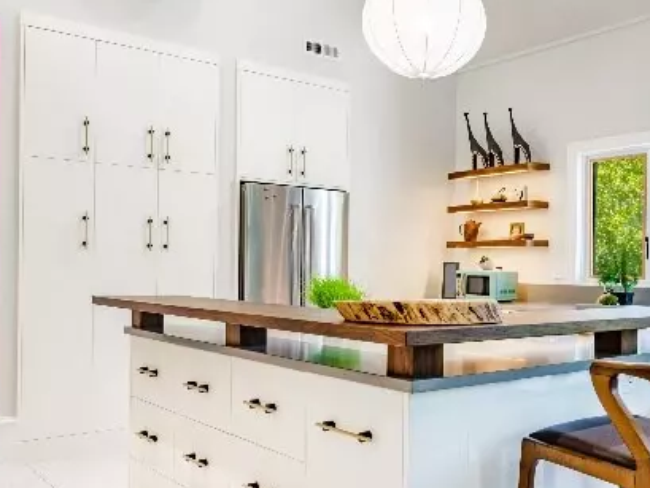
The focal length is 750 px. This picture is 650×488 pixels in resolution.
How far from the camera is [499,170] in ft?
19.3

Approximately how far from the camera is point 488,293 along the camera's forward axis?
5.67 meters

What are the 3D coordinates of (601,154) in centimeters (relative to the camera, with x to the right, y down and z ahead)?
(201, -64, 540)

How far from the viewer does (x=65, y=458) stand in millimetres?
4371

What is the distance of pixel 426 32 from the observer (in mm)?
3160

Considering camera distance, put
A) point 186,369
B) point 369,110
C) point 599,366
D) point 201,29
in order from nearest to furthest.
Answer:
point 599,366, point 186,369, point 201,29, point 369,110

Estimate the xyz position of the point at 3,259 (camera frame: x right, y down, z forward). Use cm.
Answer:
(-180, 9, 436)

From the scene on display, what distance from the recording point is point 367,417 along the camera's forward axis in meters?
1.72

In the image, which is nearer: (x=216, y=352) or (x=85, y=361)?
(x=216, y=352)

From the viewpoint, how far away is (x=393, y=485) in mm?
1655

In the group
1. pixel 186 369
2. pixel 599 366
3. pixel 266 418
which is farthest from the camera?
pixel 186 369

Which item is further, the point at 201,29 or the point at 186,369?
the point at 201,29

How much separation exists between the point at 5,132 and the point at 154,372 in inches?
88.9

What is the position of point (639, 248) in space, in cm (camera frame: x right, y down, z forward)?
(221, 3, 518)

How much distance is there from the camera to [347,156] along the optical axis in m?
5.75

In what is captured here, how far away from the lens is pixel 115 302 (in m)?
2.81

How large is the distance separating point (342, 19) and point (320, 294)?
130 inches

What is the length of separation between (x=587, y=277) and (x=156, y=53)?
11.1 feet

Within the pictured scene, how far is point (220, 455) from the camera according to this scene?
91.1 inches

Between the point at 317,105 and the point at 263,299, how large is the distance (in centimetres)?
148

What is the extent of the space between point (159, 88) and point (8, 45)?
868mm

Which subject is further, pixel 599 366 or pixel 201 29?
pixel 201 29

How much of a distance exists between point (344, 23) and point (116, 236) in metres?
2.42
